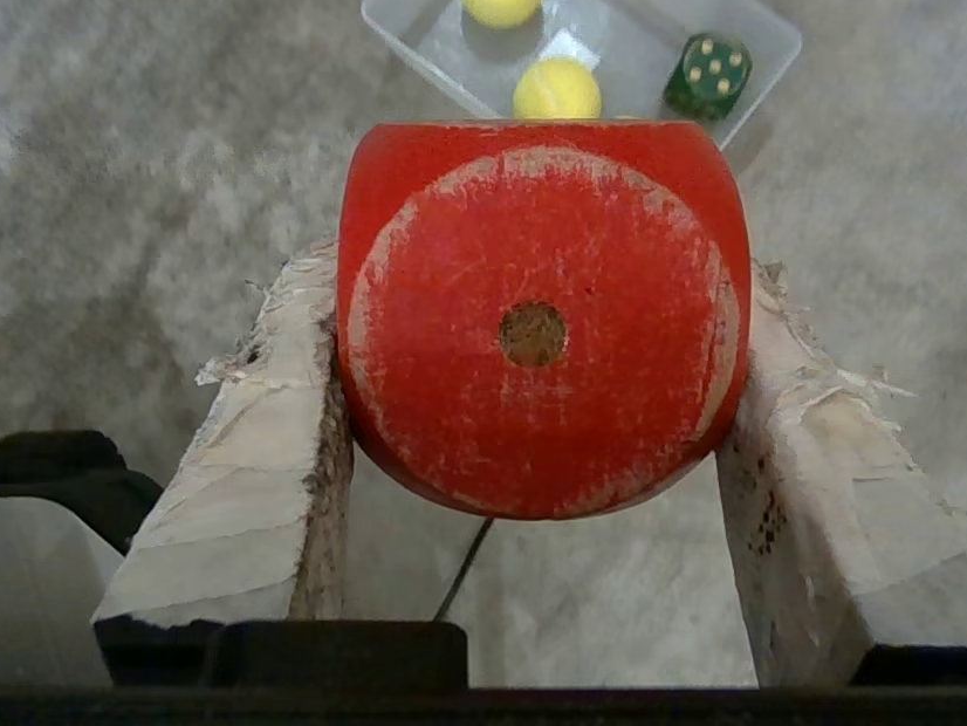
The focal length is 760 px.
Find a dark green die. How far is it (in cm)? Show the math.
Pixel: (707, 83)
Edge pixels: (678, 62), (740, 92)
Apparent span = √((740 − 678)² + (92 − 62)²) = 69 px
Actual span ≈ 4.9 cm
Depth = focal length × actual span ÷ apparent span = 760 × 4.9 ÷ 69 = 54.0 cm
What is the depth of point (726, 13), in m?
0.550
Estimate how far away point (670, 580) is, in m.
0.576
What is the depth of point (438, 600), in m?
0.584
